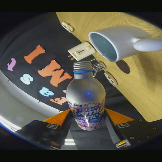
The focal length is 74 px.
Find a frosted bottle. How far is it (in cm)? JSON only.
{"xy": [85, 94], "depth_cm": 9.9}
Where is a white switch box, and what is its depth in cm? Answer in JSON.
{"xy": [81, 51], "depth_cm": 44.3}
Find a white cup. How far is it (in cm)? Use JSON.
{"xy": [117, 42], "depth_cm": 7.4}
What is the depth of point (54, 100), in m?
1.30
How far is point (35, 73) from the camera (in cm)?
78.8
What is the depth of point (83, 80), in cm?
10.5
